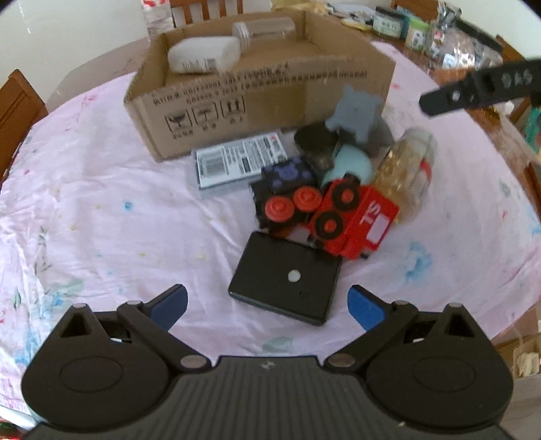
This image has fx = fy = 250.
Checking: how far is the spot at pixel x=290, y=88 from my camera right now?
19.2 centimetres from the camera.

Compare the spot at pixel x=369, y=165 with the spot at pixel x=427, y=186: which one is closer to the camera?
That's the spot at pixel x=427, y=186.

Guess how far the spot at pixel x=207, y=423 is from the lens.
It's roughly 3.8 centimetres from the lens.

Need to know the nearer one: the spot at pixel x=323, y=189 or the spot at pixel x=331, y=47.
That's the spot at pixel x=323, y=189.

